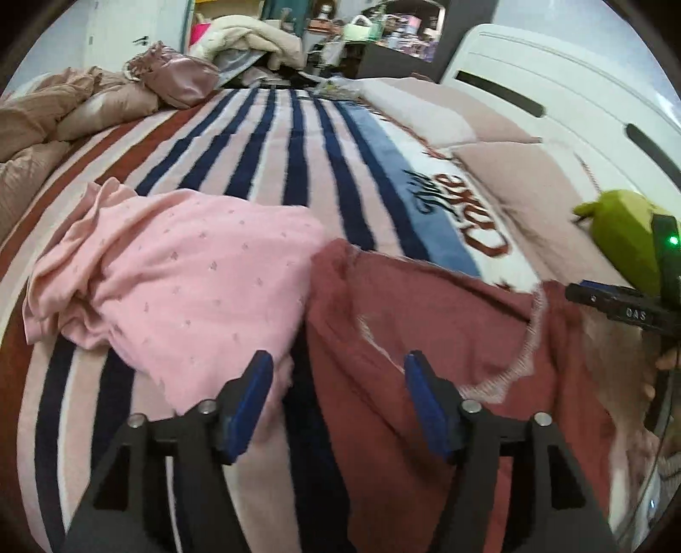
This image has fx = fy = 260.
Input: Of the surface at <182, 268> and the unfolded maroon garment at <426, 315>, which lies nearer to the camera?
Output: the surface at <182, 268>
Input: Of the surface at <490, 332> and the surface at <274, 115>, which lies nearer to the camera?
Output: the surface at <490, 332>
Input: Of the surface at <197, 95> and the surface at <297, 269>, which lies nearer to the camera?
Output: the surface at <297, 269>
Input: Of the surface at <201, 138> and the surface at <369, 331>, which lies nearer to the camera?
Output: the surface at <369, 331>
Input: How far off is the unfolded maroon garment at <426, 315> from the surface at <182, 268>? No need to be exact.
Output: roughly 0.19 m
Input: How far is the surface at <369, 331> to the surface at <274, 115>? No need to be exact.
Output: roughly 0.58 m
